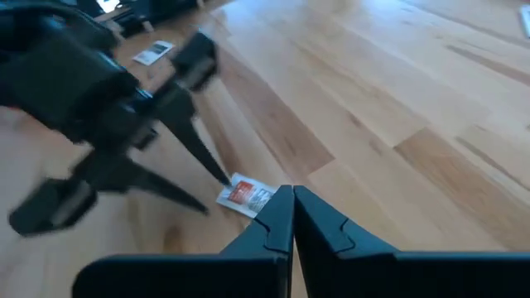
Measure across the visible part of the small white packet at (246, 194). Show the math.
True size: about 3.1 cm
Edge pixels: (239, 211), (253, 179)
Apparent size = sqrt((253 - 239)^2 + (211 - 179)^2) = 35 px
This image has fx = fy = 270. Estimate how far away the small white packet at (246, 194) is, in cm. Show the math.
Distance = focal length * true size / apparent size = 270 * 3.1 / 35 = 23.9 cm
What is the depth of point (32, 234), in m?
0.189
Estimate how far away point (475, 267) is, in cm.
3.5
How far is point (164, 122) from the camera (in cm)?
20.0
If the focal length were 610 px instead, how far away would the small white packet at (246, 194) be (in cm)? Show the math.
Distance = focal length * true size / apparent size = 610 * 3.1 / 35 = 54.0 cm
